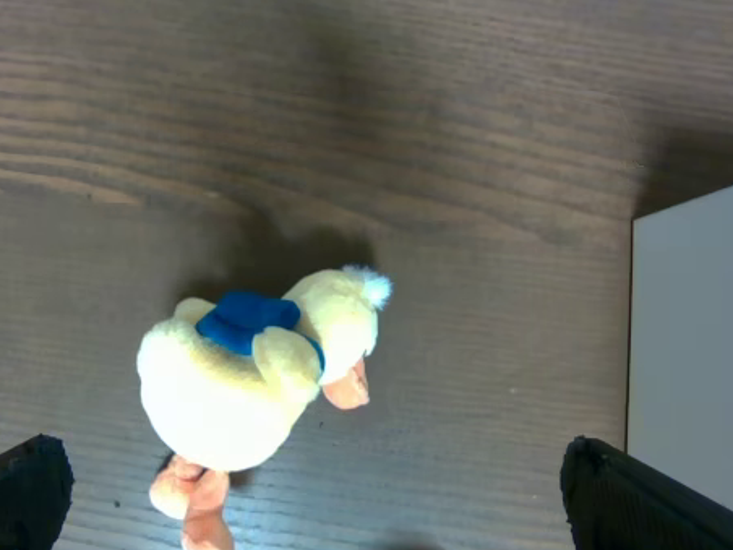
What's the spatial distance between point column 654, row 484 and point column 321, row 17?
Options: 0.570 m | 0.293 m
0.293 m
What is the distance between the camera and point column 33, row 510?
Options: 0.009 m | 0.080 m | 0.038 m | 0.018 m
0.080 m
Estimate the real-world distance between point column 430, row 180 and point column 159, row 59.
Options: 0.167 m | 1.075 m | 0.310 m | 0.577 m
0.167 m
Depth reading at point column 506, row 357?
Options: 0.444 m | 0.296 m
0.296 m
How far away from the viewer does point column 159, row 59 sit?
Options: 0.517 m | 0.285 m
0.285 m
From the camera, how far is point column 148, row 159?
Options: 0.277 m | 0.452 m
0.277 m
Point column 321, row 17: how much farther than point column 654, row 484?
Options: 0.222 m | 0.114 m
0.222 m
